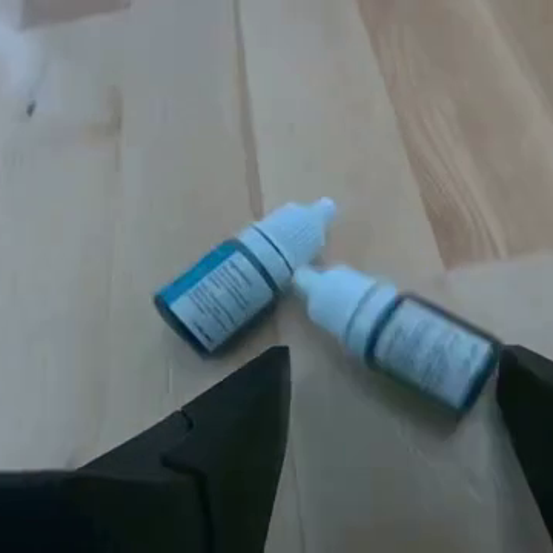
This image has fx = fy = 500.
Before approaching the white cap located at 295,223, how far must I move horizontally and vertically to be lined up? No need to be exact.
Roughly 1 inch to the left and 1 inch up.
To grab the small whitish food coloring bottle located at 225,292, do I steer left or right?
left
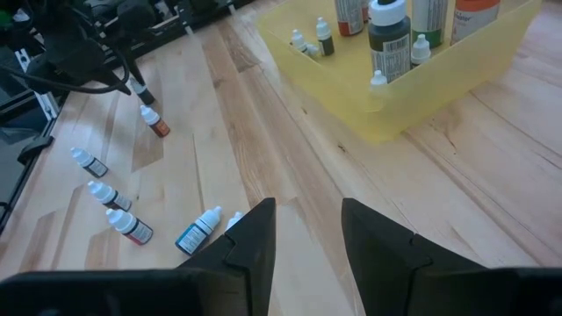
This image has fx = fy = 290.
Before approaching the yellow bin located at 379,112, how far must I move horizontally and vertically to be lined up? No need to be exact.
Roughly 3 inches to the right and 0 inches up.
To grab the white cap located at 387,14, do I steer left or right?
right
